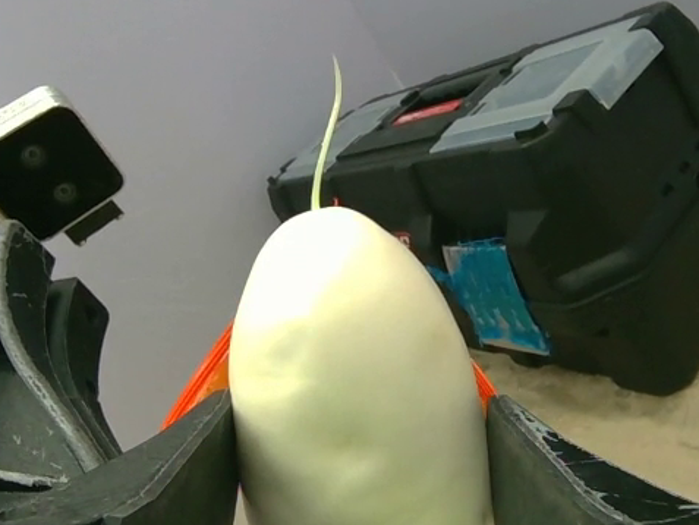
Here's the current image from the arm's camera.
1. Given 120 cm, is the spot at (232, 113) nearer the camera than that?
yes
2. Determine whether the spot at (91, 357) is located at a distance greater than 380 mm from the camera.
no
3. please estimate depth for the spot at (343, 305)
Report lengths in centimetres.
12.3 cm
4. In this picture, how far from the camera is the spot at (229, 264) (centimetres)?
67.0 cm
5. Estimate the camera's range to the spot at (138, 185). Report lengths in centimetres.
62.2 cm
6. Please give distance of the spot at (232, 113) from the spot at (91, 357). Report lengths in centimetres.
50.8 cm
